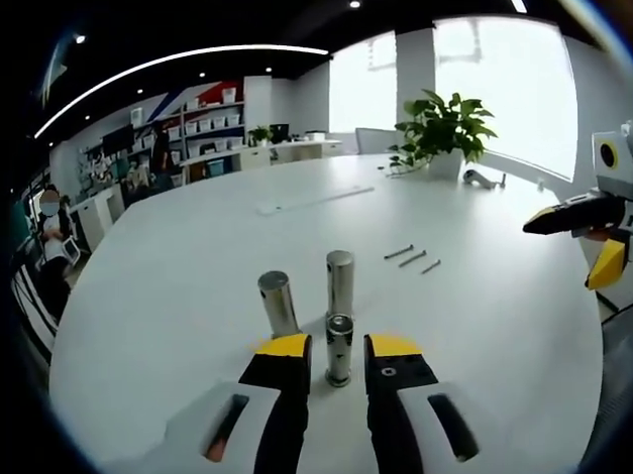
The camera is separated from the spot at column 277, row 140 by 3.44 metres.
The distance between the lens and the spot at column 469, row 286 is 0.19 metres.
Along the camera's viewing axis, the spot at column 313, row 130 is 4.72 metres out.
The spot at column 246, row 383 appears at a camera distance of 0.06 metres.
